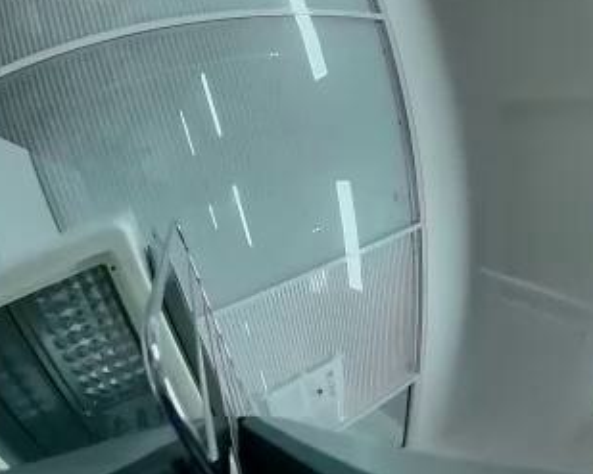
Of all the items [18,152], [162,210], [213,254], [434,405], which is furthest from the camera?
[434,405]

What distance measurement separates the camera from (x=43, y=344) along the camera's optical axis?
0.329 meters

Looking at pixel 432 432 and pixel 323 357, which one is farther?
pixel 432 432

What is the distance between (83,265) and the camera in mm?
177

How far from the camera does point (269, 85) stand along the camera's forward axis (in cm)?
105.6

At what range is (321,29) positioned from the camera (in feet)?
3.750

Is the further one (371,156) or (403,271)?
(403,271)

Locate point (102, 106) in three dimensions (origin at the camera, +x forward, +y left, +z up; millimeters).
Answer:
(766, 602, 446)

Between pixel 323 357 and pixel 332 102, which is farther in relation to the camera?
pixel 323 357

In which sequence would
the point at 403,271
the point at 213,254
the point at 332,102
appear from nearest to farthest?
the point at 213,254
the point at 332,102
the point at 403,271

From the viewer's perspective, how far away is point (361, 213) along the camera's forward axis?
1.367 meters

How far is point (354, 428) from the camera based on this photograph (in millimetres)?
1679

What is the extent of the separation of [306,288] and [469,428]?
255.7 centimetres

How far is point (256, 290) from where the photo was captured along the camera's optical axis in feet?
3.709

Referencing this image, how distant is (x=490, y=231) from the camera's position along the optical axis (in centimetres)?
204.2

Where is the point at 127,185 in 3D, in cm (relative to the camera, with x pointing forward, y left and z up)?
(83.9, 54.4, 18.4)

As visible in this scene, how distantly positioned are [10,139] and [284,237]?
1053mm

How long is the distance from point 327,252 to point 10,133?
128.8 centimetres

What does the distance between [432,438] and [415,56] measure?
2.986m

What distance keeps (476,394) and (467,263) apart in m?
1.608

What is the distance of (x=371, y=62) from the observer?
4.262 ft

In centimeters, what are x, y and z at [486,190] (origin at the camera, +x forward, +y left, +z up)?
(195.0, -133.9, 33.6)

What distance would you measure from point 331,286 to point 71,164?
114.9 centimetres
